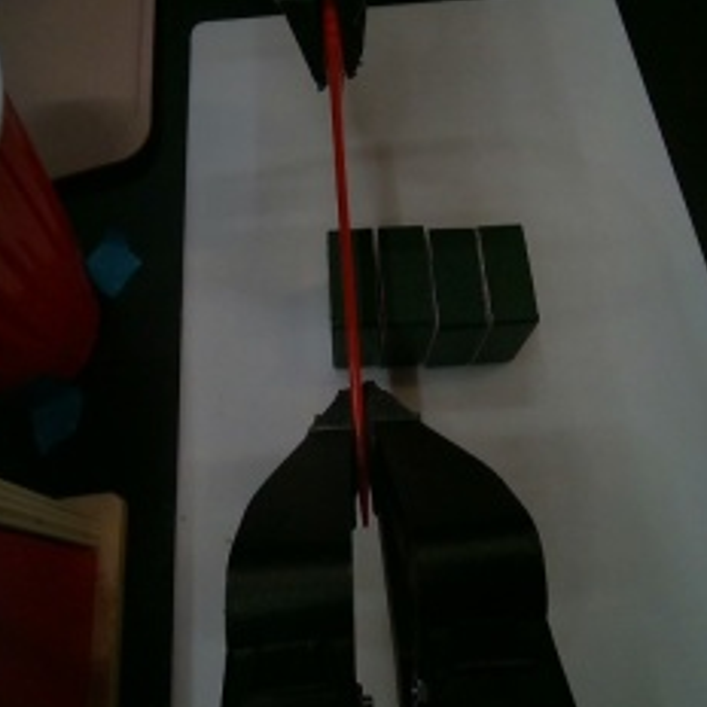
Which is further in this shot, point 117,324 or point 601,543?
point 117,324

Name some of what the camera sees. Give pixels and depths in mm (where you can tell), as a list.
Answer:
- dark roll [434,294]: 181 mm
- knife [348,263]

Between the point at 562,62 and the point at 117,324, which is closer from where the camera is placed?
the point at 117,324

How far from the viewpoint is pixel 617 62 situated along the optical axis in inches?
10.55

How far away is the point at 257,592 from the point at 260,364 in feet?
0.491

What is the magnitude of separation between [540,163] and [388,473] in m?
0.199

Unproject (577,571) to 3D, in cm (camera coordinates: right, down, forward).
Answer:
(8.9, 6.5, 18.7)

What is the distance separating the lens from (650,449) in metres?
0.201

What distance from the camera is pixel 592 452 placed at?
0.661 ft

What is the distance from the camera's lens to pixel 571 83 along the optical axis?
0.865ft

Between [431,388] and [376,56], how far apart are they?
0.157 meters

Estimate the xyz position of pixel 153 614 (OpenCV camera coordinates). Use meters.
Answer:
(-0.079, 0.077, 0.185)

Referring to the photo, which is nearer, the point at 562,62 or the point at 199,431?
the point at 199,431

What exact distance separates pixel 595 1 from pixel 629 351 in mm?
176

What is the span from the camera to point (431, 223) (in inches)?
9.35

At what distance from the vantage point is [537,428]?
205 mm

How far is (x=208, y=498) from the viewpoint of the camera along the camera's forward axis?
199mm

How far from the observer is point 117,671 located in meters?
0.176
